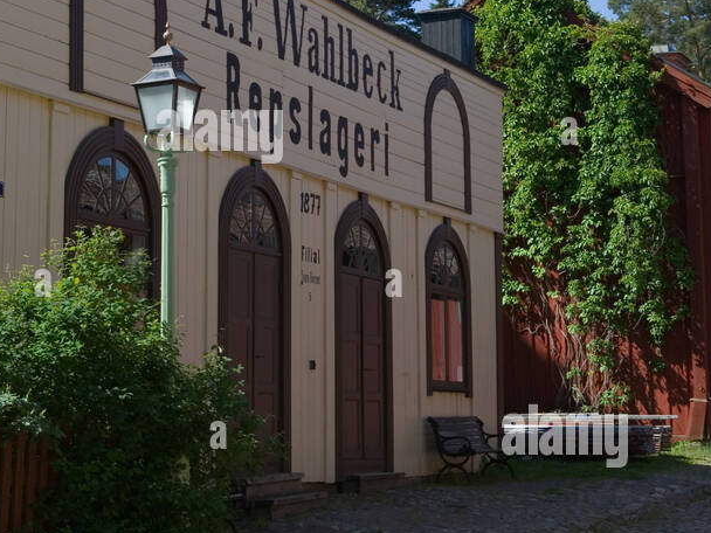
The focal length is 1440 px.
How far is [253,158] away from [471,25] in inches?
325

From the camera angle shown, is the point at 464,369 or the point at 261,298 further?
the point at 464,369

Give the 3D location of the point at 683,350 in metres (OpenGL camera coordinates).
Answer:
(5.85, -1.48, -26.62)

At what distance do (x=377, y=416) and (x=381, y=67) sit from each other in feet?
14.5

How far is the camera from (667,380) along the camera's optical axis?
26.7m

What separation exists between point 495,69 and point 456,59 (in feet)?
22.4

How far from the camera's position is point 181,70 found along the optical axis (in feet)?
30.2

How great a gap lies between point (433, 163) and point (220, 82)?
18.7ft

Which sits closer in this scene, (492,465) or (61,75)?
(61,75)

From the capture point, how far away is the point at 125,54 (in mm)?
13061

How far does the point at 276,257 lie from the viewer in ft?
51.2

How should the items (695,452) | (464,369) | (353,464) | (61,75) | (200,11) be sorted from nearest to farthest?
(61,75), (200,11), (353,464), (464,369), (695,452)

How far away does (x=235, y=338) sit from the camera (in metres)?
14.5

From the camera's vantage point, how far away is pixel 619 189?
26685 millimetres

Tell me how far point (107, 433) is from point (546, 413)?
18570 mm

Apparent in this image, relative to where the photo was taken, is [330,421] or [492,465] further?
[492,465]

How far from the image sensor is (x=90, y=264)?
9.50m

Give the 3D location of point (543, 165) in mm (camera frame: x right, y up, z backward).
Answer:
(3458, 1882, -27054)

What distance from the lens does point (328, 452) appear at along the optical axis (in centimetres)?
1637

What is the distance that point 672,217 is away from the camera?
27.0 meters

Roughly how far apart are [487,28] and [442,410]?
1048 cm

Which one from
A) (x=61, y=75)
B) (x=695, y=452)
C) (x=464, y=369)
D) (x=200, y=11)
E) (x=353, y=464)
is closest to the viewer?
(x=61, y=75)

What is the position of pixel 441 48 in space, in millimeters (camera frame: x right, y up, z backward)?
(1316, 3346, -22164)
